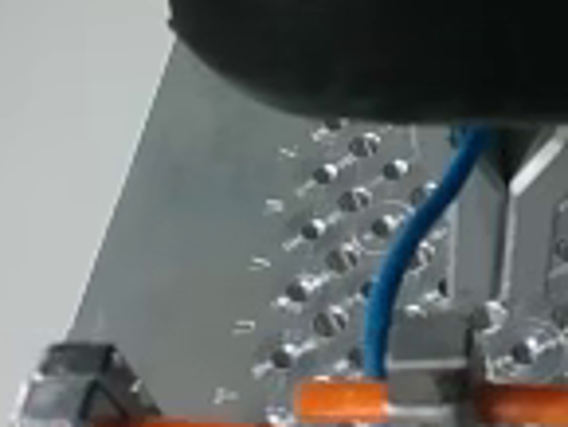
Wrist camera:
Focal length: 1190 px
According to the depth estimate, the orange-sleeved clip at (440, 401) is 7.8 cm from the camera.
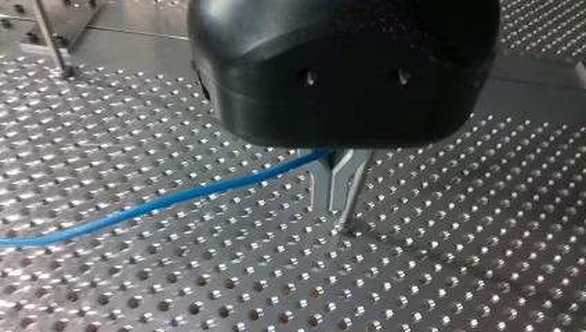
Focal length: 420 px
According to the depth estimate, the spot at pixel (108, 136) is 36.9 cm from the camera.
